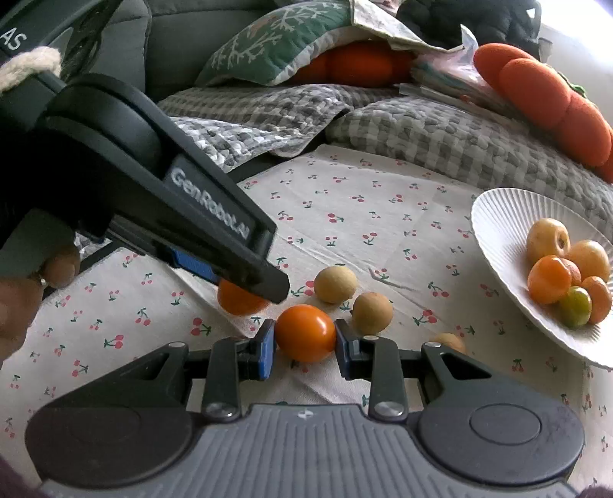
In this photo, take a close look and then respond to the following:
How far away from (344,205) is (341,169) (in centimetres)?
7.5

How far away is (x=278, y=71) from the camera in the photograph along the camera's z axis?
0.399 metres

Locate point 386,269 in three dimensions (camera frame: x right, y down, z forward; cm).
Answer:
(6.3, 0.7, 21.4)

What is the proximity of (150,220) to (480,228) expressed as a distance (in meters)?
0.211

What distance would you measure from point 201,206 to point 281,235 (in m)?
0.176

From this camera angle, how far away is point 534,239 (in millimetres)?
184

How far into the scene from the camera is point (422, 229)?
24.9cm

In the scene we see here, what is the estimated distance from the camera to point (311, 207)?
0.282 metres

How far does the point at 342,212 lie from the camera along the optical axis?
10.76 inches

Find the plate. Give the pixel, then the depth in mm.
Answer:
[499, 213], 213 mm

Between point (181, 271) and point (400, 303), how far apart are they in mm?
171

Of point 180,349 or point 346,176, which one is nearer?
point 180,349

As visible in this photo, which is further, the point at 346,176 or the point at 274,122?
the point at 274,122

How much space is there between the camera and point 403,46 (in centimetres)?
42.8

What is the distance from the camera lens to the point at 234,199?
83mm

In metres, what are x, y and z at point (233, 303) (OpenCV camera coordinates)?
(-0.040, 0.025, 0.158)

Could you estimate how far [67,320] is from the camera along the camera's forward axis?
173mm
